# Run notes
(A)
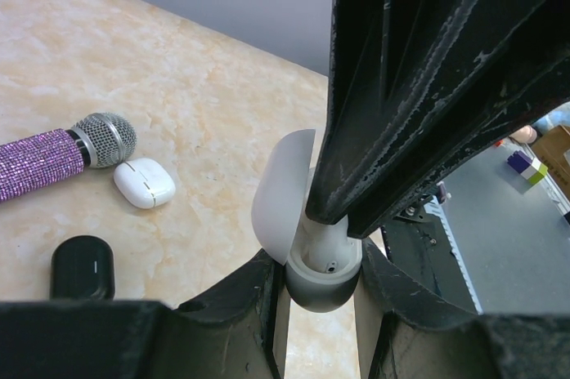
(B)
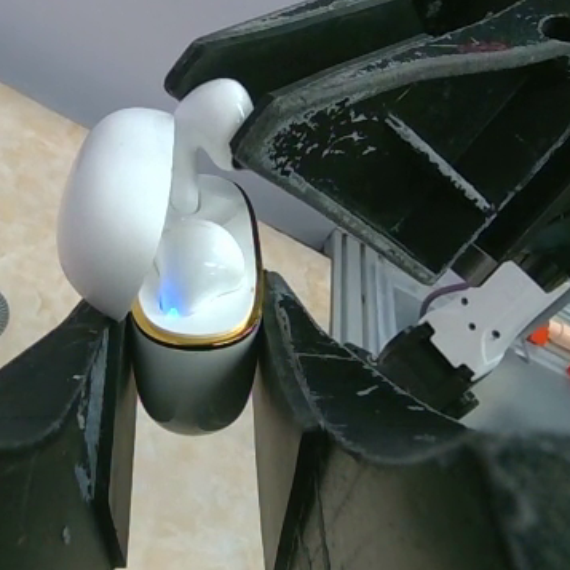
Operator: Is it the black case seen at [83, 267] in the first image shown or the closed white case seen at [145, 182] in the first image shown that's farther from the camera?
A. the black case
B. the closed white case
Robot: B
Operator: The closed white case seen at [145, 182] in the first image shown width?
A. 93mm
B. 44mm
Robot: B
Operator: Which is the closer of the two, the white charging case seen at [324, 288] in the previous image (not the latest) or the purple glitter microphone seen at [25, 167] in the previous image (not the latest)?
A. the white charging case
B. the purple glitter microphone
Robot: A
